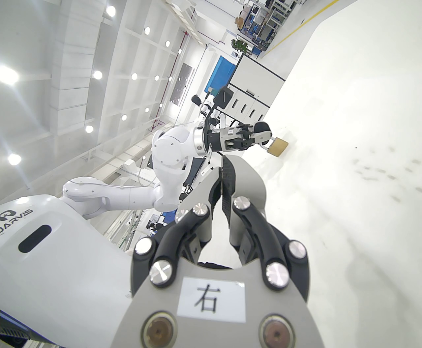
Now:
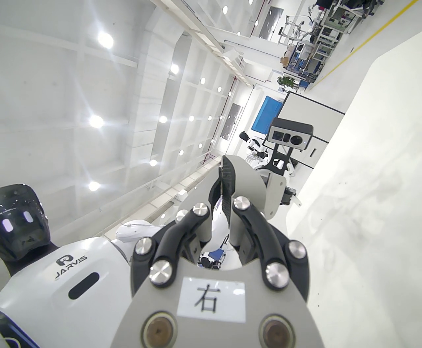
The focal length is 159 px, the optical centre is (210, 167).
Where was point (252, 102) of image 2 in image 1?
[205, 64]
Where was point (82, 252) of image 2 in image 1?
[25, 206]
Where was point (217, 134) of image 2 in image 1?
[166, 98]
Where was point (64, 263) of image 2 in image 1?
[6, 218]
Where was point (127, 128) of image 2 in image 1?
[49, 84]
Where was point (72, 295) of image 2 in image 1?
[23, 248]
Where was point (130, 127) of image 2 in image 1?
[54, 83]
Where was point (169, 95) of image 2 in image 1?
[105, 44]
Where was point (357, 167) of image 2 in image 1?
[291, 110]
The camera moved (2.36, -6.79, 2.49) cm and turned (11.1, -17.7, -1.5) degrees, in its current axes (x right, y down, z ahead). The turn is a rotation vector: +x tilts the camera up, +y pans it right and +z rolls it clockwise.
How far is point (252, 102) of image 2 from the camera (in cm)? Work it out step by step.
Same point in image 1: (205, 64)
Lens distortion: small
Corrected for the turn = (205, 64) rotated by (-11.1, 17.7, 1.5) degrees = (256, 101)
Parallax in x = 256 - 252 = 4 px, too small to triangulate
Estimated depth ~ 588.1 cm
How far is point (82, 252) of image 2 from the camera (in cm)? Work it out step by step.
Same point in image 1: (25, 206)
Lens distortion: too large to triangulate
Estimated depth ~ 38.8 cm
